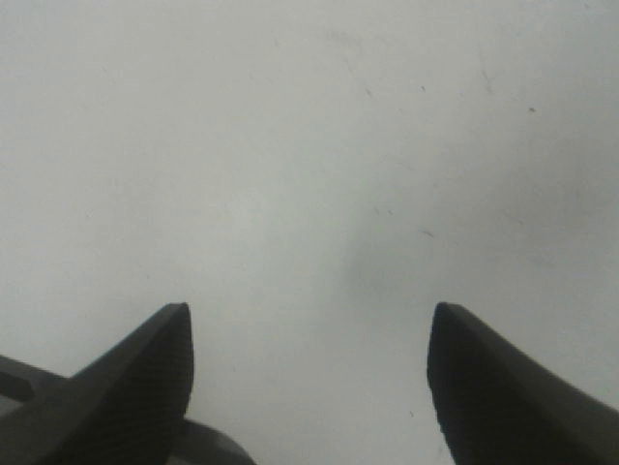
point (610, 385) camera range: 9.6 inches
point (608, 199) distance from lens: 9.5 inches
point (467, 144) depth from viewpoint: 9.8 inches
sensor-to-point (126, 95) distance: 10.7 inches
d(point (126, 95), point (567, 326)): 10.4 inches
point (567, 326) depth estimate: 9.7 inches
